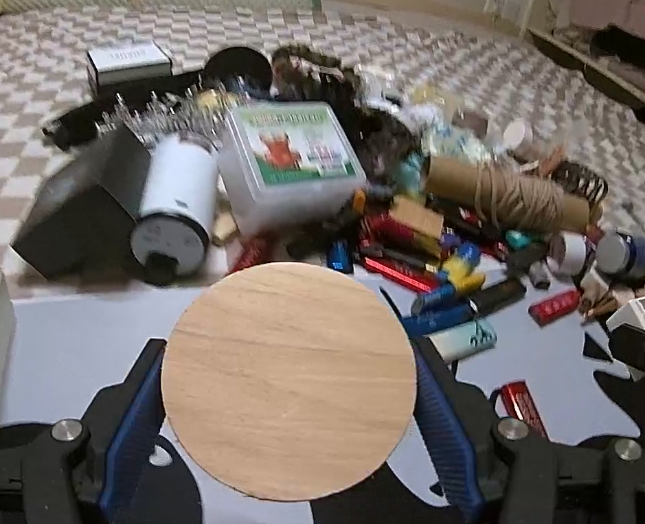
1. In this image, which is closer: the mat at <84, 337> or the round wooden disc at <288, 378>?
The round wooden disc is nearer.
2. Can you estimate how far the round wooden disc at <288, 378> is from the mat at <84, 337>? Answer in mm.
That's roughly 217 millimetres.
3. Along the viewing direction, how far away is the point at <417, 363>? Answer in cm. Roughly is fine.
Somewhere near 11 centimetres.
